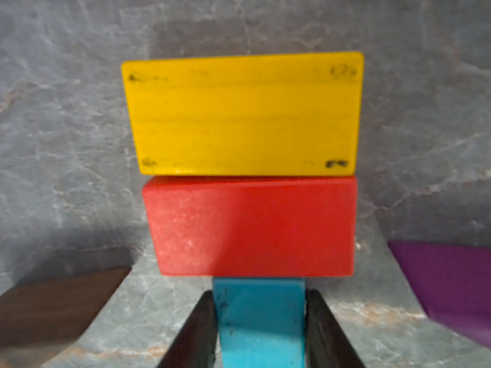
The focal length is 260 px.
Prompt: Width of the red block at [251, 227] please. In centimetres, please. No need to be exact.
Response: approx. 3 cm

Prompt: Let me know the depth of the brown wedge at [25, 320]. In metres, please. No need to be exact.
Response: approx. 0.09 m

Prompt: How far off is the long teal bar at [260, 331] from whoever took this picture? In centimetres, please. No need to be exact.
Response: approx. 9 cm

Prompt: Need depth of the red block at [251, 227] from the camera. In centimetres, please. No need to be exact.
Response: approx. 8 cm

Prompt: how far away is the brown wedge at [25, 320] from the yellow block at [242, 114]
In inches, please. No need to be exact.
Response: approx. 4 in

